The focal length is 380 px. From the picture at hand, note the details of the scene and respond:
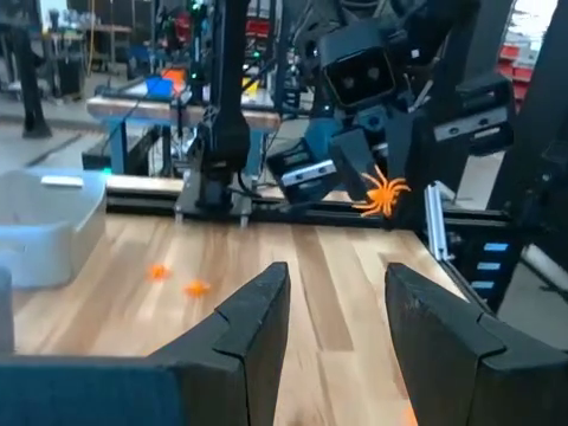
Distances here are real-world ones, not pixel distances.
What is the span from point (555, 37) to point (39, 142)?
4.379 metres

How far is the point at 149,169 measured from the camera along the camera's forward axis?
230.5cm

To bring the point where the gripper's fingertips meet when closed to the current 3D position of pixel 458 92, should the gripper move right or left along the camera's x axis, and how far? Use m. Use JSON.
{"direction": "right", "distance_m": 0.102}

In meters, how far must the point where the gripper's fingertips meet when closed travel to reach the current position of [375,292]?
0.428

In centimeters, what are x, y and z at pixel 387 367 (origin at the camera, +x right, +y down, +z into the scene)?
(10.8, 16.0, 38.9)

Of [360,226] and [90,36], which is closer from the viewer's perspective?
[360,226]

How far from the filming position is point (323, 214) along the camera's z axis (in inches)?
27.34

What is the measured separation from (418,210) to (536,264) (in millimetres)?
2114

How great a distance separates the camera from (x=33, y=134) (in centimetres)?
410.8

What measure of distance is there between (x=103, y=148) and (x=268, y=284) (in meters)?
2.324

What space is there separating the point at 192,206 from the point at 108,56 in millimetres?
5098

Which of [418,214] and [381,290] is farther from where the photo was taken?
[418,214]

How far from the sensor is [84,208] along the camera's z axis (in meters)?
0.606

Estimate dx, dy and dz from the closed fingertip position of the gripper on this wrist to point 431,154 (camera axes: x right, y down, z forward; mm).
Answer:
(88, -62, 158)

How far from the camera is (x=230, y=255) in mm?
570

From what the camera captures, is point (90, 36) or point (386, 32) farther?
point (90, 36)

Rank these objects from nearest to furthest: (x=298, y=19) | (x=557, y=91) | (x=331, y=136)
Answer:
(x=331, y=136), (x=298, y=19), (x=557, y=91)

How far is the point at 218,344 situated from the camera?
0.062 meters

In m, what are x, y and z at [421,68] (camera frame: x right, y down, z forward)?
(0.114, -0.120, 0.310)

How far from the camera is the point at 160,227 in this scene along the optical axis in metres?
0.630

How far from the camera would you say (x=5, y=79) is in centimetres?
487.4

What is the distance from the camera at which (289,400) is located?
1.132ft

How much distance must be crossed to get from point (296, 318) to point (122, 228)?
328 mm

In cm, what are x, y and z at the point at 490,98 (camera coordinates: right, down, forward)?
(14.3, -7.9, 25.7)

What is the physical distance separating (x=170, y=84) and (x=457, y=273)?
1.892m

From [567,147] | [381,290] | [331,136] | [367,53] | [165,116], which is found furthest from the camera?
[165,116]

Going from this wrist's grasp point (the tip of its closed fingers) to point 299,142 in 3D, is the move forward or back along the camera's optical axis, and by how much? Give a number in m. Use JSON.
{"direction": "forward", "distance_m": 0.199}
